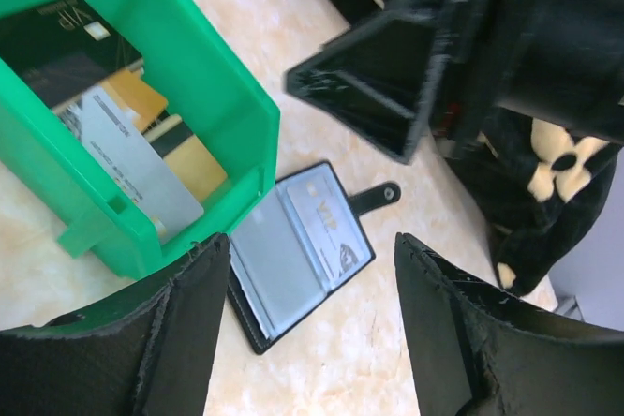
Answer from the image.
Q: With a tolerance of 3.6 cm, is the gripper pointed at the bin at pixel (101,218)?
A: No.
Q: How far is the pale grey VIP card at pixel (300,246) from me, looking through this camera? Measure in cm.
A: 31.3 cm.
Q: How far is the bin in front of your fingers, counting only the gripper's forward direction? Measure in cm.
A: 1.9 cm.
Q: How far laterally do the gripper fingers have to travel to be aligned with the pale grey VIP card at pixel (300,246)? Measure in cm.
A: Left by 0.9 cm.
